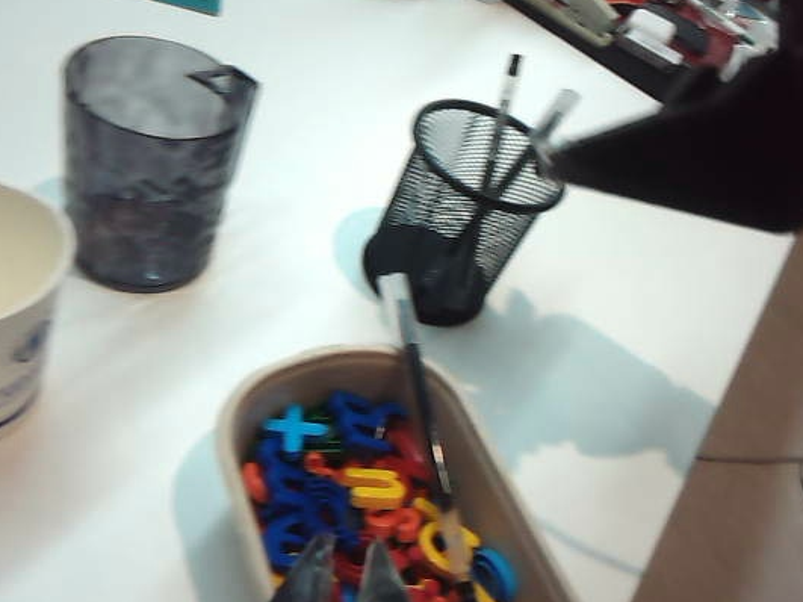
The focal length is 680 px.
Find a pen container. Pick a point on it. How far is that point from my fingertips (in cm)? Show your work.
Where the fingertips would meet: at (346, 570), depth ≈ 9.5 cm
Pen container: at (458, 214), depth ≈ 34.7 cm
Ahead = object depth - fingertip depth = 34.7 - 9.5 = 25.2 cm
Right of the fingertips ≈ 3.2 cm
Down from the fingertips ≈ -7.9 cm
Straight-line distance = sqrt(ahead^2 + right^2 + down^2) = sqrt(25.2^2 + 3.2^2 + (-7.9)^2) = 26.6 cm
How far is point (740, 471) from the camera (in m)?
1.458
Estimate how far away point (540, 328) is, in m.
0.434
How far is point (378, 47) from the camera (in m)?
0.607
